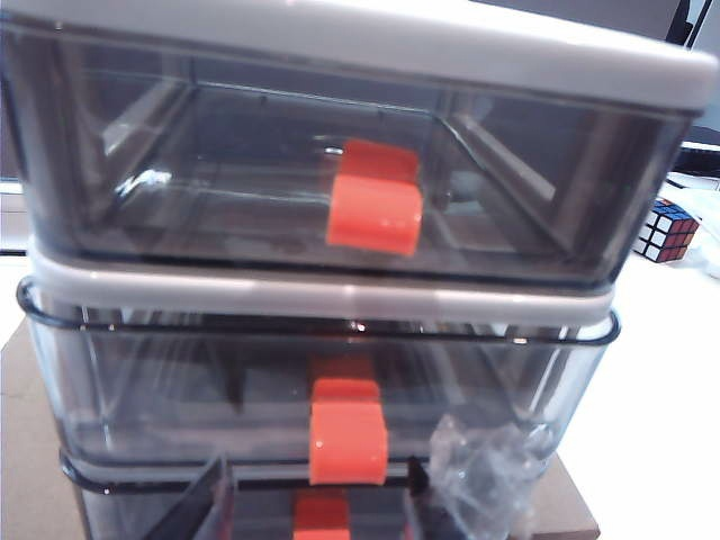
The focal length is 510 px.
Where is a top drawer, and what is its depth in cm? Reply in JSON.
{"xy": [541, 171], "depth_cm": 11.2}
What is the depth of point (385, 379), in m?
0.127
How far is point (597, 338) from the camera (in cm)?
13.0
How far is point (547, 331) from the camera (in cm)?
12.7
